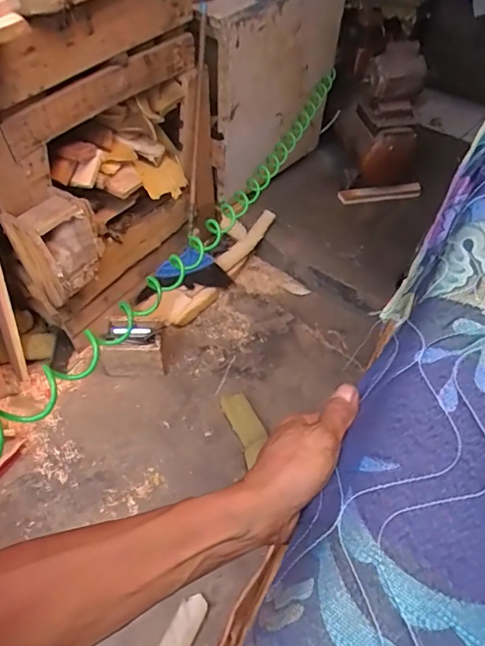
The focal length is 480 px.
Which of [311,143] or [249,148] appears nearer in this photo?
[249,148]

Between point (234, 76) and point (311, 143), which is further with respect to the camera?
point (311, 143)

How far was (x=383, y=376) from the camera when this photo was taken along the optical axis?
0.394 metres

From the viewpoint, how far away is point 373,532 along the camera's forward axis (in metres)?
0.307

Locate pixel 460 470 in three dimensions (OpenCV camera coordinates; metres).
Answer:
(0.146, 0.100, 0.333)

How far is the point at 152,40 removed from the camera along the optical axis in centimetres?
134.9

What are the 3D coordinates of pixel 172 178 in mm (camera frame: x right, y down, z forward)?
(-236, -481, 1607)

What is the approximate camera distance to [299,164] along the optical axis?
2.141 meters

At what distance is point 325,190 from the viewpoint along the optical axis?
2.069 metres

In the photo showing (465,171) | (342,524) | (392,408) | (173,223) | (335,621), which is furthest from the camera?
(173,223)

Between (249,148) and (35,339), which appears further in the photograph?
(249,148)

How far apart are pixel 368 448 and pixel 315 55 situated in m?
1.770

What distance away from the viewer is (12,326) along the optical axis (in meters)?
1.518

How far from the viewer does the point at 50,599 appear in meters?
0.306

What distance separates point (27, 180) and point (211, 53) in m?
0.757

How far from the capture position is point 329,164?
7.071 ft

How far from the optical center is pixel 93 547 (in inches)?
12.86

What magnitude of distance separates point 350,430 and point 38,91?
1108 mm

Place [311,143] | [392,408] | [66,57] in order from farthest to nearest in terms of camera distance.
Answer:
[311,143] > [66,57] > [392,408]

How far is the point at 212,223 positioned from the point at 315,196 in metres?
1.115

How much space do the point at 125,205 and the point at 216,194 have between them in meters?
0.504

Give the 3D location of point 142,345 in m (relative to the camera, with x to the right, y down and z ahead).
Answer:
(-0.314, 0.072, 1.484)

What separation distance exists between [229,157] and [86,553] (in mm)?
1671
